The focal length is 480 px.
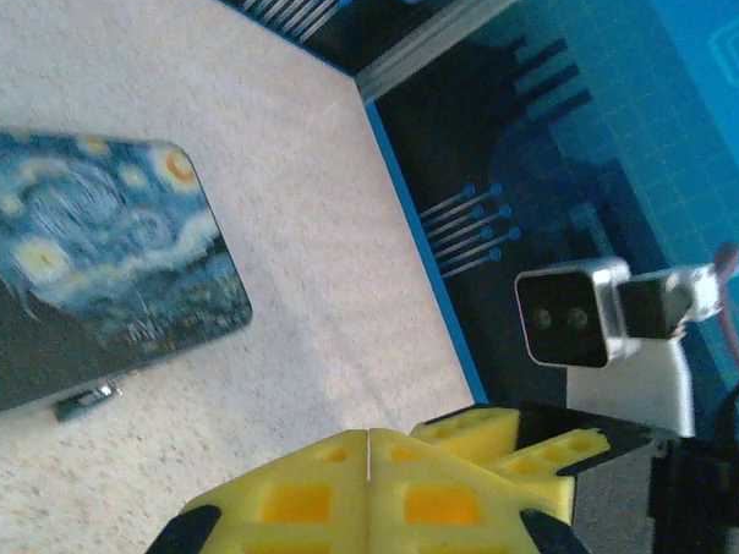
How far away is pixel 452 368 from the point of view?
2.214ft

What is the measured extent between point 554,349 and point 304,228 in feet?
1.178

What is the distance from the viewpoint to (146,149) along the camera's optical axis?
28.6 centimetres

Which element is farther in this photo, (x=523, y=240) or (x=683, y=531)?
(x=523, y=240)

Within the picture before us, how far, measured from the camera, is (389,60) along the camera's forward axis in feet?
2.629

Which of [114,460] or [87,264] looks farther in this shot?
[114,460]

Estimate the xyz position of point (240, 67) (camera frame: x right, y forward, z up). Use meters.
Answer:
(-0.148, 0.541, 0.239)

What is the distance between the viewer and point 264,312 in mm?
422

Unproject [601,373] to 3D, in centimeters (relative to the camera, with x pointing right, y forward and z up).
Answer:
(9.6, 19.7, -4.0)

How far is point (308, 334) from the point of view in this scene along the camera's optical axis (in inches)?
18.04

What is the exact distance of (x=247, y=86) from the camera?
0.538 m

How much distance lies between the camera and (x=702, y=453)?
0.159 m

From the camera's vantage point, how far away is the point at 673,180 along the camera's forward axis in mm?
619

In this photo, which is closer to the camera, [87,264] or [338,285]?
[87,264]

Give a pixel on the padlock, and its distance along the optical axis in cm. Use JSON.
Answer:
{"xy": [87, 404], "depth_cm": 25.2}

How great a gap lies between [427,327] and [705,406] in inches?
14.13

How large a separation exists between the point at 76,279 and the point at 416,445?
0.676 feet

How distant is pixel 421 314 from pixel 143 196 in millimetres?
451
